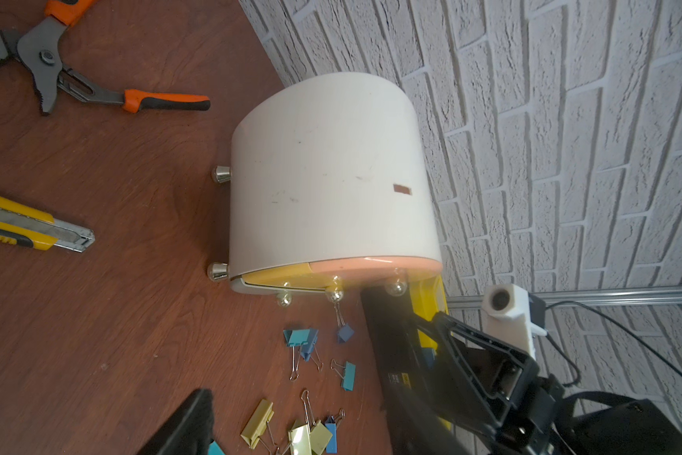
- Which ways, and how much each, should the gripper shift so its fingertips land on the yellow-and-black utility knife in inches? Round it.
= 8 to the left, 0 up, 5 forward
